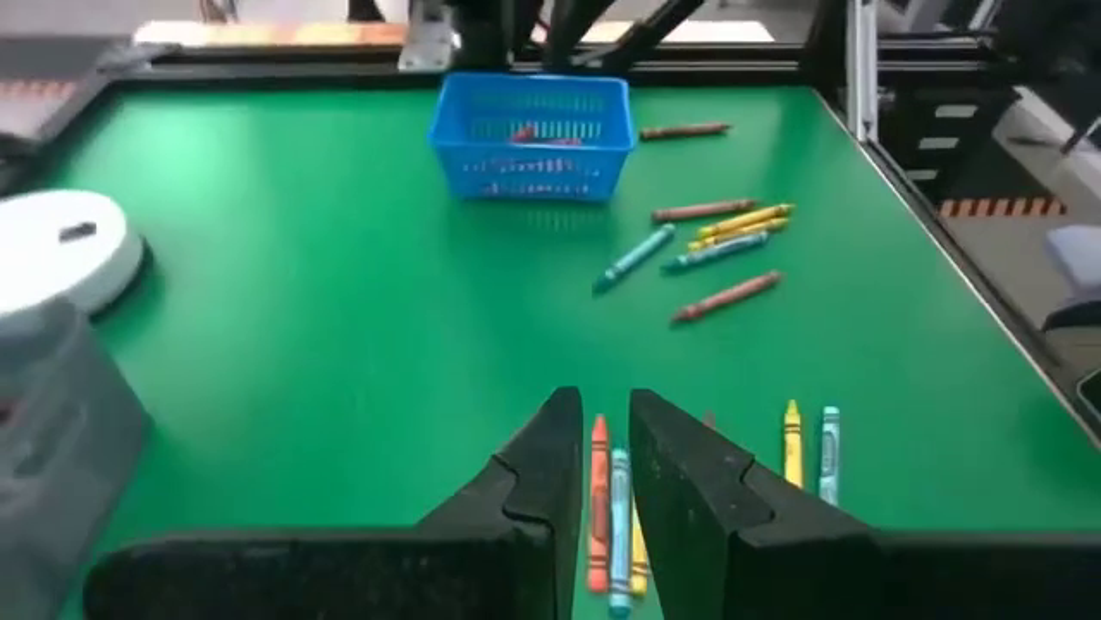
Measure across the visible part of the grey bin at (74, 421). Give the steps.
True size ≈ 12.0 cm
Opposite edges: (74, 309), (74, 576)
Size in the image = 576 - 309 = 267 px
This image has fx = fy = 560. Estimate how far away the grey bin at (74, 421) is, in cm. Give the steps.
Distance from the camera = focal length * true size / size in the image = 560 * 12.0 / 267 = 25.2 cm
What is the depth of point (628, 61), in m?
0.569
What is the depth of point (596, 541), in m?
0.264
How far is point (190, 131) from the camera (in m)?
0.502
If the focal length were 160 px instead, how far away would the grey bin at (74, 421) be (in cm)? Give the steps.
Distance from the camera = focal length * true size / size in the image = 160 * 12.0 / 267 = 7.2 cm
